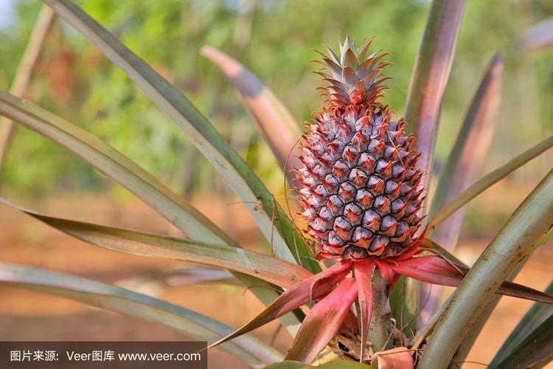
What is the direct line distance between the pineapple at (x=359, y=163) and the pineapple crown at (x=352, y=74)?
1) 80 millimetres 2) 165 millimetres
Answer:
1)
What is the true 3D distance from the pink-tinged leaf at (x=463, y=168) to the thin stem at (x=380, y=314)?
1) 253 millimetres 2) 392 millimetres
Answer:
1)
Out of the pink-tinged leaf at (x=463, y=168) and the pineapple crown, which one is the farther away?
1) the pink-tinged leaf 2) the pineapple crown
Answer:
1)
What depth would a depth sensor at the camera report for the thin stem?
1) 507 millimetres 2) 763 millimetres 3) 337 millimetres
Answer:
2)
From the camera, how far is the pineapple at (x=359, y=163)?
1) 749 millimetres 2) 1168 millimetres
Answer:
1)
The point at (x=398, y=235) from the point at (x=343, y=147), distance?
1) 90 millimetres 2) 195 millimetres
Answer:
1)
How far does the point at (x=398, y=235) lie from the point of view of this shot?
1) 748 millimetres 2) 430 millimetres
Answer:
1)
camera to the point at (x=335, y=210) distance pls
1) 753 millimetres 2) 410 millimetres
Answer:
1)
